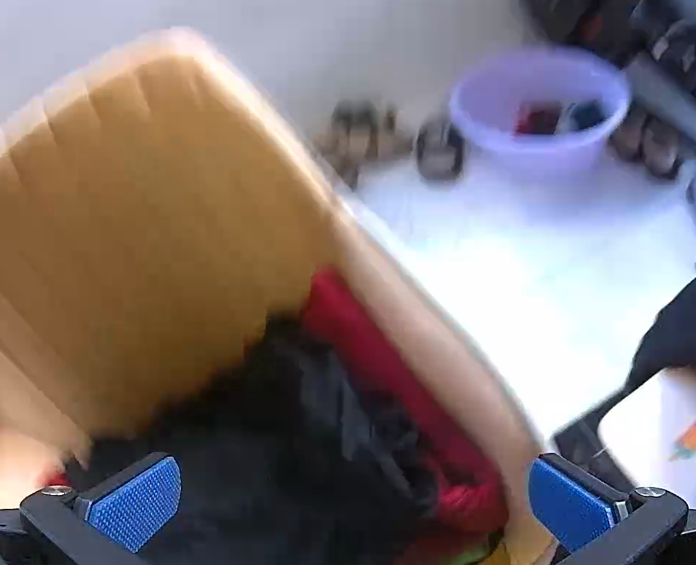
<question>Does the camera see the lilac basin at pixel (x=538, y=108) from a shorter distance than the tan chair at pixel (x=125, y=227)? Format: JSON</question>
<answer>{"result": false}</answer>
<question>Does the camera see the surface at (x=344, y=383) from a shorter distance than the surface at (x=496, y=76)? Format: JSON</question>
<answer>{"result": true}</answer>
<question>Does the camera see the surface at (x=480, y=265) from a shorter distance than the surface at (x=382, y=262)? Format: JSON</question>
<answer>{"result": false}</answer>
<question>Does the camera see the surface at (x=81, y=285) from a shorter distance than the surface at (x=505, y=536)? Format: JSON</question>
<answer>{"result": false}</answer>
<question>Judging from the image, how far is the surface at (x=505, y=536) from the lilac basin at pixel (x=538, y=108) (mm)? Format: JSON</question>
<answer>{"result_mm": 1328}</answer>
<question>The surface at (x=471, y=533) — depth (mm)? Format: JSON</question>
<answer>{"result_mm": 372}</answer>
<question>Let me check the distance from the surface at (x=480, y=265) to the tan chair at pixel (x=125, y=227). Give it in mm. Format: JSON</question>
<answer>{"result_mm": 890}</answer>
